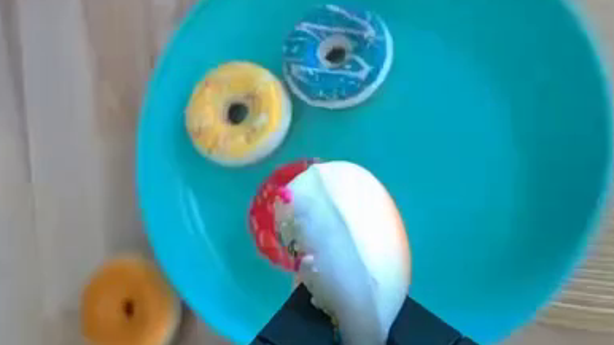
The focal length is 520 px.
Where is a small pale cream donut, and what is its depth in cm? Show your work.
Pixel: (341, 228)
Edge pixels: (315, 305), (410, 276)
Size in the image = √((410 − 315)² + (305 − 276)²) = 99 px
True size ≈ 1.8 cm
Distance from the camera = focal length × true size ÷ size in the image = 520 × 1.8 ÷ 99 = 9.5 cm
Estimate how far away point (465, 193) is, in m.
0.220
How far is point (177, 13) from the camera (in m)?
0.279
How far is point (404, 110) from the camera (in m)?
0.232
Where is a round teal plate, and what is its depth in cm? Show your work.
Pixel: (477, 134)
Edge pixels: (137, 137), (611, 134)
Size in the image = √((611 − 137)² + (137 − 134)²) = 474 px
True size ≈ 19.7 cm
Distance from the camera = focal length × true size ÷ size in the image = 520 × 19.7 ÷ 474 = 21.6 cm
